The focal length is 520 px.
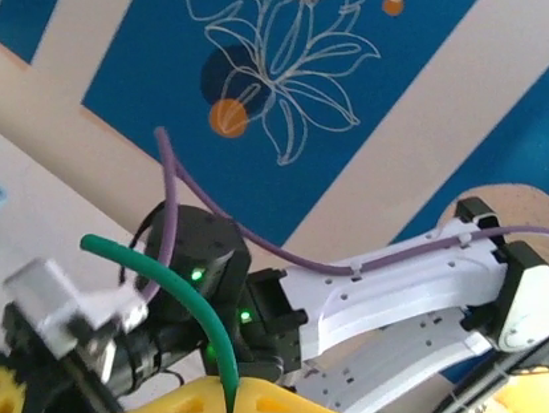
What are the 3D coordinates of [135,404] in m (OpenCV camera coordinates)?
(-0.167, 0.238, 0.611)

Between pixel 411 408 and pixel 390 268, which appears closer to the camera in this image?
pixel 390 268

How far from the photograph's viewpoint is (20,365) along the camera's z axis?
0.290 metres

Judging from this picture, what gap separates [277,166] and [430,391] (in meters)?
0.438

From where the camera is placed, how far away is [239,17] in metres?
0.763

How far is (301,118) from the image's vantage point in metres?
0.787

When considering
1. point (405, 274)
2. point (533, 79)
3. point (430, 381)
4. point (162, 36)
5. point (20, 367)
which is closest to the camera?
point (20, 367)

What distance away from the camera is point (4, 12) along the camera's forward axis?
83.8 centimetres

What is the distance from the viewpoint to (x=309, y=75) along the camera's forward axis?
766 mm

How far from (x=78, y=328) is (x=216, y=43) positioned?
0.605 m

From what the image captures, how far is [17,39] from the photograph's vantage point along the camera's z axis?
847 mm

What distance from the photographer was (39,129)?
2.919 feet

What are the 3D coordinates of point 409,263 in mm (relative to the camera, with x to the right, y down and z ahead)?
(110, 47, 443)

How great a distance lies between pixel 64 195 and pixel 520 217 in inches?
27.63

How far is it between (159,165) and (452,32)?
477 millimetres

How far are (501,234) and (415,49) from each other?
355mm

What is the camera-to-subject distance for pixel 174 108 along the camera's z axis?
0.824 meters

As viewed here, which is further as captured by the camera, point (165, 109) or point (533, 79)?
point (165, 109)

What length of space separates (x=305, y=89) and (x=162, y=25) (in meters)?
0.242

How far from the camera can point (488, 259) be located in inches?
17.32

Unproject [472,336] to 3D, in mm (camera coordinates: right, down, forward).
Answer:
(178, 118, 488)

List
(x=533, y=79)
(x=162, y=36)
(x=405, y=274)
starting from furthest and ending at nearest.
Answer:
(x=162, y=36), (x=533, y=79), (x=405, y=274)

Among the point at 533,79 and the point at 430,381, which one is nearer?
the point at 533,79
